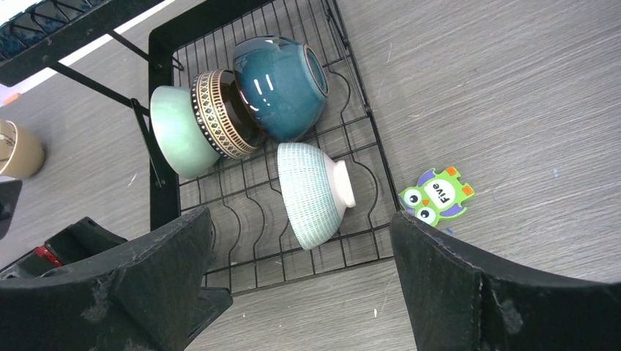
(1) Are the gripper fingertips closer than 50 cm to the pale green bowl near (179, 131)? True or false?
Solution: true
(2) Approach-axis distance from fingertips to the dark teal bowl near (282, 77), please. Roughly is fine.
Solution: Approx. 19 cm.
(3) How far does the hand have to reach forward to get level with the pale ribbed bowl near (315, 194)? Roughly is fine.
Solution: Approx. 9 cm.
(4) If we only count the gripper's forward direction, how far is the brown patterned bowl near (223, 112) from the fingertips? Roughly is fine.
Solution: The brown patterned bowl near (223, 112): 19 cm.
(5) What forward advance puts the fingertips level with the green owl card? Roughly is fine.
Solution: Estimated 11 cm.
(6) The dark teal bowl near (282, 77): left or right of the hand?
Solution: I'm going with left.
